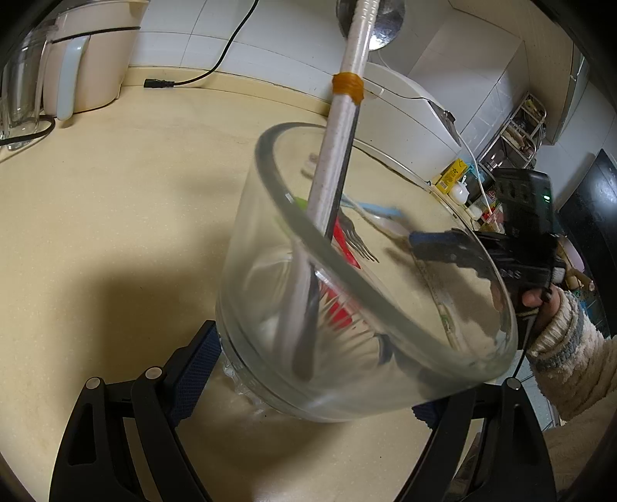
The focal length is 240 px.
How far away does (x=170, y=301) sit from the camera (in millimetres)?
120

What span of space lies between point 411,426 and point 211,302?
163 millimetres

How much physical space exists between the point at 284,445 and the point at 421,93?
0.552m

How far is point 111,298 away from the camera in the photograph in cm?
10.1

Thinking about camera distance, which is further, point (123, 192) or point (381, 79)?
point (381, 79)

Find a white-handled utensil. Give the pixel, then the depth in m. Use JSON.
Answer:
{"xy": [343, 126], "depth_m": 0.059}

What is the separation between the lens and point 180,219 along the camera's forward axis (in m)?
0.158

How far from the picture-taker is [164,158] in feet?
0.630

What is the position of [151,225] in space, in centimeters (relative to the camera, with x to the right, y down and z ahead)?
(-10.7, -2.6, 14.3)

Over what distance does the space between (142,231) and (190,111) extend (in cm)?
26.5

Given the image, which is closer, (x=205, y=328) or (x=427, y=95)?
(x=205, y=328)

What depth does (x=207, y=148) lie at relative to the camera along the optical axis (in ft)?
0.765

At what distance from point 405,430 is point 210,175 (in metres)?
0.270

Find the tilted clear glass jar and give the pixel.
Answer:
(424, 340)

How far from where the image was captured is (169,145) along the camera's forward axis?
209 millimetres

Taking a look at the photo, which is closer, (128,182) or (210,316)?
(210,316)

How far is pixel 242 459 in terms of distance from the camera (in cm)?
8.3

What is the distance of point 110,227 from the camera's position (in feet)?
0.410

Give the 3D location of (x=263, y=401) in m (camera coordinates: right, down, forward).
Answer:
(-0.020, 0.071, 0.106)
